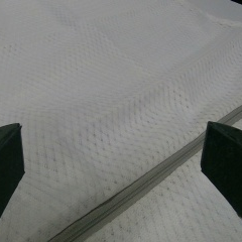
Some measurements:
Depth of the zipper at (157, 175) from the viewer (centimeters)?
Roughly 17 cm
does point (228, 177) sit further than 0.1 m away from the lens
No
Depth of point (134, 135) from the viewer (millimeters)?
Roughly 184 mm
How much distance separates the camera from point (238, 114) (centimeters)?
Roughly 22 cm
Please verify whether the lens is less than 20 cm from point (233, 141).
Yes
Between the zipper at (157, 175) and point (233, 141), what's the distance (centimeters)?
Roughly 9 cm
